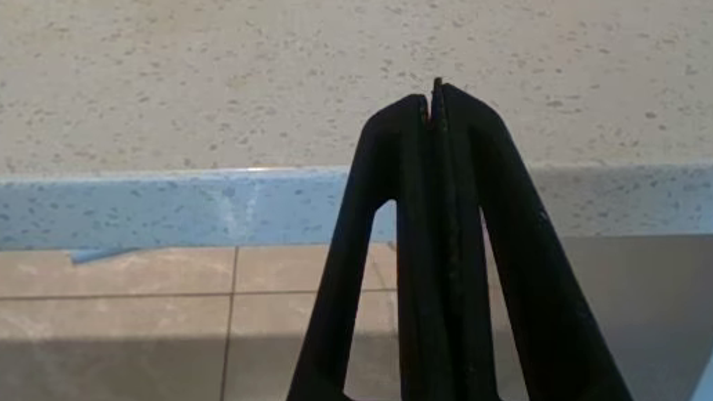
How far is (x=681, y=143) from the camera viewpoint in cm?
29.8

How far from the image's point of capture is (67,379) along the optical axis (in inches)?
47.41

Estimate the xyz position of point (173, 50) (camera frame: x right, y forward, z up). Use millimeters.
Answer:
(-71, 338, 58)

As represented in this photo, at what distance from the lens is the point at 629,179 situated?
295 mm

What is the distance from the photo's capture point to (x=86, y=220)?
0.305 meters

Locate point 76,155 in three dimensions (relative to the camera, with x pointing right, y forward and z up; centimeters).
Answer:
(-9.7, 30.3, 1.6)

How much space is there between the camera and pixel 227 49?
33.6 centimetres

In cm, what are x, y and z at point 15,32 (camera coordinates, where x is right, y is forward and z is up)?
(-13.6, 34.8, 6.7)

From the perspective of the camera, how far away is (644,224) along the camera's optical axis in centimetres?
31.2

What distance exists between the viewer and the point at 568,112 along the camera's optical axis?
307mm

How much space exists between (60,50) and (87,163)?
66 mm

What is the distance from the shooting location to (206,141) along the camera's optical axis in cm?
30.5

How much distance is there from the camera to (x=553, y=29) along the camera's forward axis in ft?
1.103
